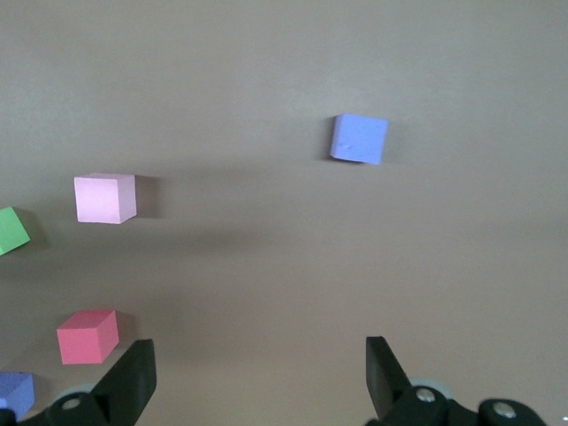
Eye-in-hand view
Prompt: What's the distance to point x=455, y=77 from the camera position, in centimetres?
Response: Depth: 51.2 centimetres.

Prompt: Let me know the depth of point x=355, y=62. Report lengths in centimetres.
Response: The depth is 50.8 centimetres.

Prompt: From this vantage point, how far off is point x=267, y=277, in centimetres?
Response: 57.7 centimetres or so.

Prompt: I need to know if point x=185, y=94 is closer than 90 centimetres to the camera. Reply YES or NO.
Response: YES

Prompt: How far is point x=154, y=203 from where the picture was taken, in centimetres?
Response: 55.2 centimetres from the camera.

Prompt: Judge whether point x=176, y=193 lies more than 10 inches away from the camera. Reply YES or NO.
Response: YES

